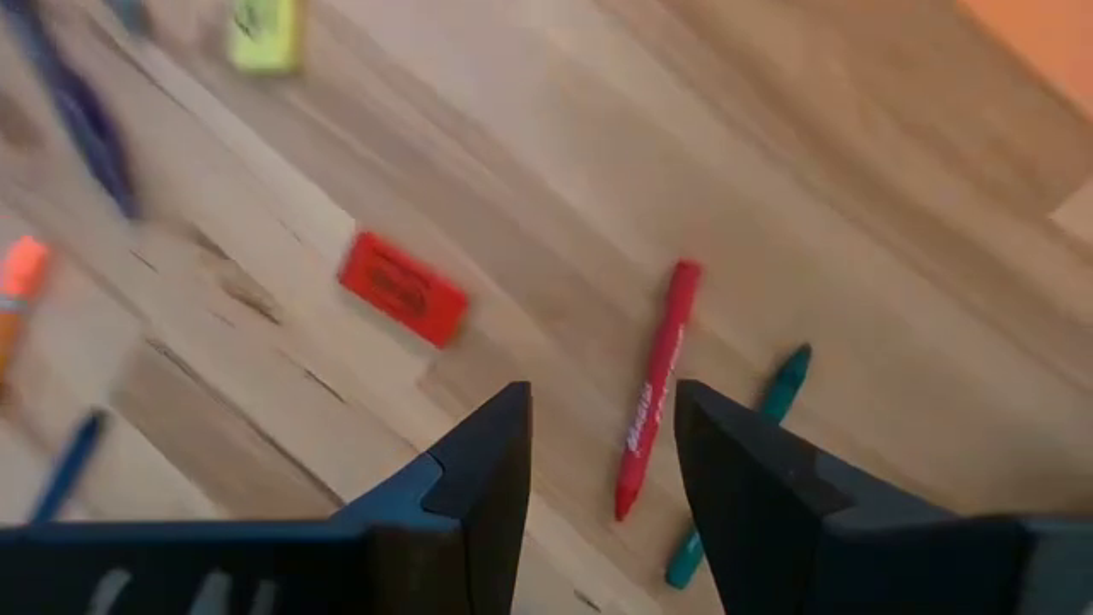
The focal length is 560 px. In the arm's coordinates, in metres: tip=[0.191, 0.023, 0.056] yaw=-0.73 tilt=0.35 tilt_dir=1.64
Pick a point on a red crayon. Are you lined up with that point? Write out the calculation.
Red crayon: at (658, 385)
Spot straight below the gripper: (646, 344)
Error right in the image ≈ 0.004 m
Error up in the image ≈ -0.013 m
Image right, in the arm's axes = (cos(yaw), sin(yaw)) = (cos(-0.73), sin(-0.73)) = (0.745, -0.667)
Image up, in the arm's axes = (-sin(yaw), cos(yaw)) = (0.667, 0.745)
Move = error right * image right + error up * image up = 0.004 * (0.745, -0.667) + (-0.013) * (0.667, 0.745) = (-0.006, -0.012) m
Target = tip + move = (0.191, 0.023) + (-0.006, -0.012) = (0.185, 0.011) m
Distance to move = sqrt((-0.006)^2 + (-0.012)^2) = 0.013 m
Lined up (within 0.02 m)? 0.013 < 0.02, so yes
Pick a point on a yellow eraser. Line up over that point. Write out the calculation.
Yellow eraser: at (265, 31)
Spot straight below the gripper: (646, 344)
Error right in the image ≈ -0.134 m
Error up in the image ≈ 0.104 m
Image right, in the arm's axes = (cos(yaw), sin(yaw)) = (cos(-0.73), sin(-0.73)) = (0.745, -0.667)
Image up, in the arm's axes = (-sin(yaw), cos(yaw)) = (0.667, 0.745)
Move = error right * image right + error up * image up = -0.134 * (0.745, -0.667) + 0.104 * (0.667, 0.745) = (-0.030, 0.167) m
Target = tip + move = (0.191, 0.023) + (-0.030, 0.167) = (0.161, 0.190) m
Distance to move = sqrt((-0.030)^2 + 0.167^2) = 0.170 m
Lined up before the move (within 0.02 m)? 0.170 >= 0.02, so no
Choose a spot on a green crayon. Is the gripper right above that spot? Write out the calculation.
Green crayon: at (783, 392)
Spot straight below the gripper: (646, 344)
Error right in the image ≈ 0.041 m
Error up in the image ≈ -0.013 m
Image right, in the arm's axes = (cos(yaw), sin(yaw)) = (cos(-0.73), sin(-0.73)) = (0.745, -0.667)
Image up, in the arm's axes = (-sin(yaw), cos(yaw)) = (0.667, 0.745)
Move = error right * image right + error up * image up = 0.041 * (0.745, -0.667) + (-0.013) * (0.667, 0.745) = (0.022, -0.037) m
Target = tip + move = (0.191, 0.023) + (0.022, -0.037) = (0.213, -0.014) m
Distance to move = sqrt(0.022^2 + (-0.037)^2) = 0.043 m
Lined up (within 0.02 m)? 0.043 >= 0.02, so no
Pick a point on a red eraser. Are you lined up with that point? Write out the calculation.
Red eraser: at (402, 286)
Spot straight below the gripper: (646, 344)
Error right in the image ≈ -0.083 m
Error up in the image ≈ 0.017 m
Image right, in the arm's axes = (cos(yaw), sin(yaw)) = (cos(-0.73), sin(-0.73)) = (0.745, -0.667)
Image up, in the arm's axes = (-sin(yaw), cos(yaw)) = (0.667, 0.745)
Move = error right * image right + error up * image up = -0.083 * (0.745, -0.667) + 0.017 * (0.667, 0.745) = (-0.050, 0.068) m
Target = tip + move = (0.191, 0.023) + (-0.050, 0.068) = (0.141, 0.091) m
Distance to move = sqrt((-0.050)^2 + 0.068^2) = 0.084 m
Lined up (within 0.02 m)? 0.084 >= 0.02, so no
